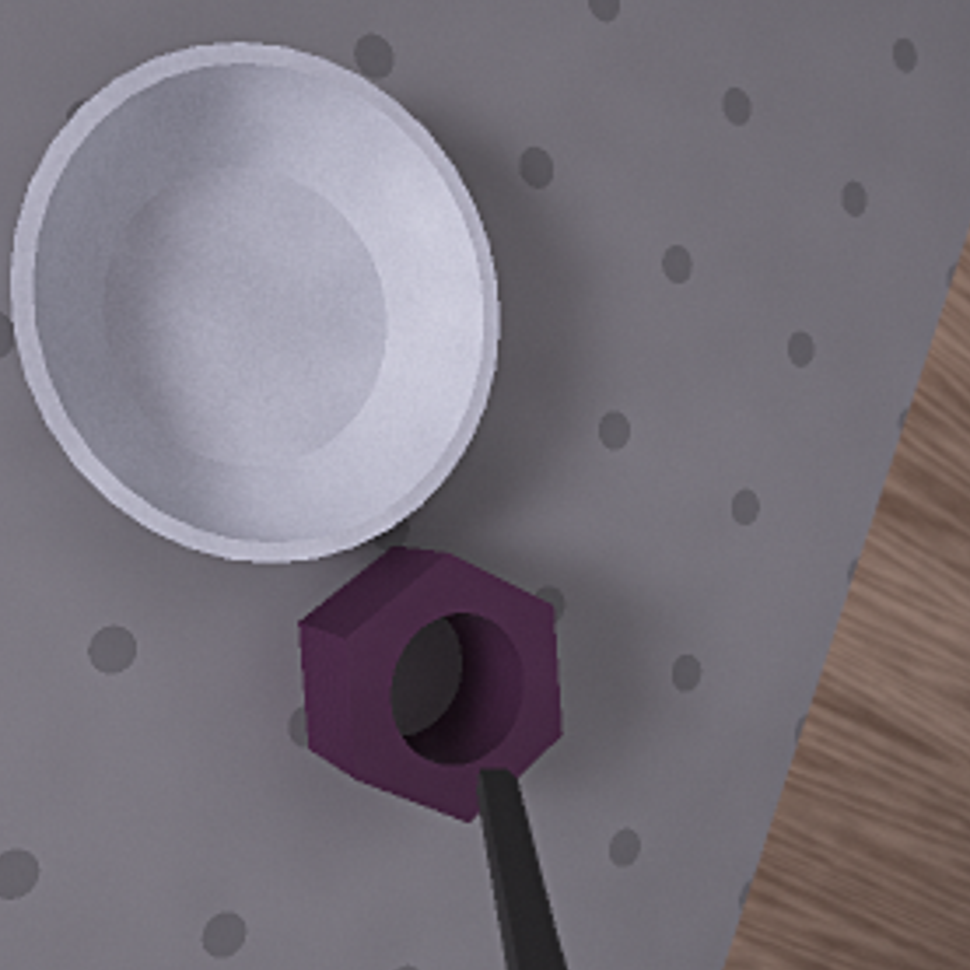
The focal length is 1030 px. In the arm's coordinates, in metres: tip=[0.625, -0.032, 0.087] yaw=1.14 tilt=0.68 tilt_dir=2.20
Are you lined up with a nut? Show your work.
Nut: pixel (485, 702)
Going straight down, the gripper lands at: (95, 676)
Error right in the picture ≈ 0.065 m
Error up in the picture ≈ -0.008 m
Picture right, in the arm's axes = (cos(yaw), sin(yaw)) = (cos(1.14), sin(1.14)) = (0.418, 0.909)
Picture up, in the arm's axes = (-sin(yaw), cos(yaw)) = (-0.909, 0.418)
Move = error right × picture right + error up × picture up = 0.065 × (0.418, 0.909) + (-0.008) × (-0.909, 0.418) = (0.034, 0.056) m
Goal = tip + move = (0.625, -0.032) + (0.034, 0.056) = (0.659, 0.024) m
Length of the move = √(0.034² + 0.056²) = 0.066 m
Lined up (within 0.02 m)? 0.066 ≥ 0.02, so no
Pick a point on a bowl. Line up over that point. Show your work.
Bowl: pixel (253, 302)
Going straight down, the gripper lands at: (95, 676)
Error right in the picture ≈ 0.025 m
Error up in the picture ≈ 0.060 m
Picture right, in the arm's axes = (cos(yaw), sin(yaw)) = (cos(1.14), sin(1.14)) = (0.418, 0.909)
Picture up, in the arm's axes = (-sin(yaw), cos(yaw)) = (-0.909, 0.418)
Move = error right × picture right + error up × picture up = 0.025 × (0.418, 0.909) + 0.060 × (-0.909, 0.418) = (-0.044, 0.048) m
Goal = tip + move = (0.625, -0.032) + (-0.044, 0.048) = (0.581, 0.016) m
Length of the move = √((-0.044)² + 0.048²) = 0.065 m
Lined up before the move (within 0.02 m)? 0.065 ≥ 0.02, so no
